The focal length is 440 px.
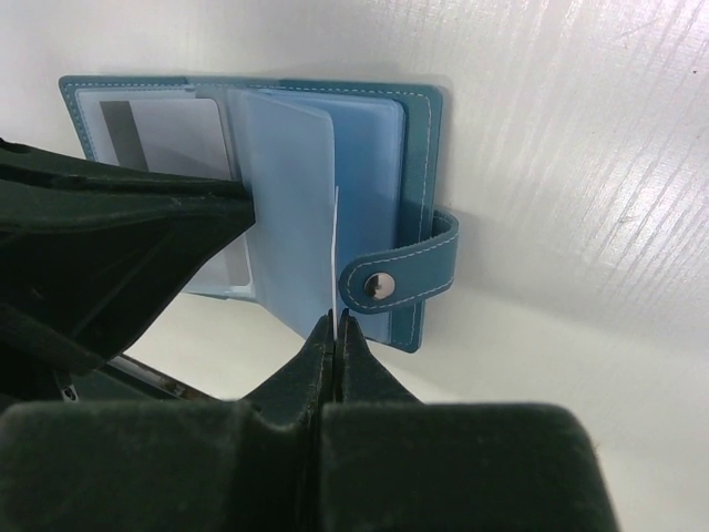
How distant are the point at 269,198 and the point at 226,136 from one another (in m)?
0.031

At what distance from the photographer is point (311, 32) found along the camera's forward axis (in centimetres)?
14.7

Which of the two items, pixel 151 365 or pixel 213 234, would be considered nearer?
pixel 213 234

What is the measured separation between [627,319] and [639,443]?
6.2 centimetres

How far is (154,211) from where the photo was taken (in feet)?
0.473

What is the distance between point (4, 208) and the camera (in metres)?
0.109

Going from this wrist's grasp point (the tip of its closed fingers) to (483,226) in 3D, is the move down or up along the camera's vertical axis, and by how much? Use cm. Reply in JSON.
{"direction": "up", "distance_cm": 3.5}

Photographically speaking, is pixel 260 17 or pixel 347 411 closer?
pixel 347 411

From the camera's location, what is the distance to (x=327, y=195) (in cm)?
15.3

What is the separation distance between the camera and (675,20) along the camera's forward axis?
4.43 inches

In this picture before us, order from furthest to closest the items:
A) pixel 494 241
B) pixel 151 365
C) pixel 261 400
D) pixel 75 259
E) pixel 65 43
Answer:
pixel 151 365
pixel 65 43
pixel 494 241
pixel 75 259
pixel 261 400

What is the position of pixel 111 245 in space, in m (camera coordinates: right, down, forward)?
(-0.081, -0.008, 0.143)

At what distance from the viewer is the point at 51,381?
142mm

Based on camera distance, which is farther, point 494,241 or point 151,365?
point 151,365

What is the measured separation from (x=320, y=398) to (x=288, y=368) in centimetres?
1.9

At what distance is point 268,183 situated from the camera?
6.67 inches

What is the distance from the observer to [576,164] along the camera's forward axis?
0.137 meters

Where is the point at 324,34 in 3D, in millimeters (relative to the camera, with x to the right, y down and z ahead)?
(-11, -79, 146)

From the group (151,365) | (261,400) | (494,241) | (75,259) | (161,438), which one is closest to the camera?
(161,438)

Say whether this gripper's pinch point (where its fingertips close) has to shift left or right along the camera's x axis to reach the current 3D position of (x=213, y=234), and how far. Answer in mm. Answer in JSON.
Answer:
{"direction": "left", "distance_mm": 51}

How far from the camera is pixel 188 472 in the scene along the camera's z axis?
3.1 cm

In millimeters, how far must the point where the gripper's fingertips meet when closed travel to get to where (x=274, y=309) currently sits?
62

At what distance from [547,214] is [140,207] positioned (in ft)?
0.446

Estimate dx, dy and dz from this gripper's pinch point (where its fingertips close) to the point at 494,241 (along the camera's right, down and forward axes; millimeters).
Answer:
(56, -30, 10)

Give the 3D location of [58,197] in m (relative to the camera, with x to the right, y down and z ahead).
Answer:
(-0.086, -0.020, 0.124)

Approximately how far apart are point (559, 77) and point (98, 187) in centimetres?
14.7

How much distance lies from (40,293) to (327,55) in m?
0.121
